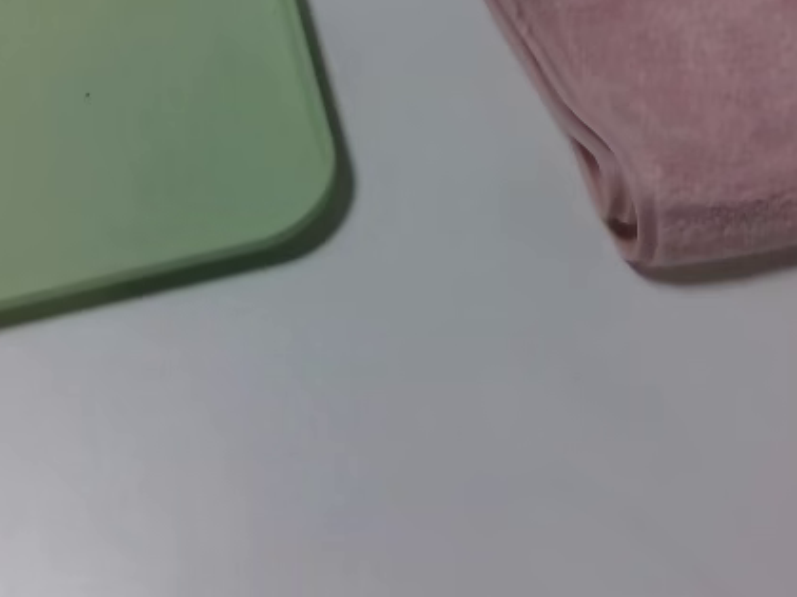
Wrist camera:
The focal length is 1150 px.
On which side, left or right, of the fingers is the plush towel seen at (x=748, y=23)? Right for the plush towel seen at (x=748, y=23).
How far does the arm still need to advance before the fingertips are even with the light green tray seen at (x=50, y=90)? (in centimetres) Estimated 31.9 cm.
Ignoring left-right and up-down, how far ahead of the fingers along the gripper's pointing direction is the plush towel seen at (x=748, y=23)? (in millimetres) About 315 mm, forward only.
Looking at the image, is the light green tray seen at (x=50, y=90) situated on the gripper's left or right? From what I can see, left.
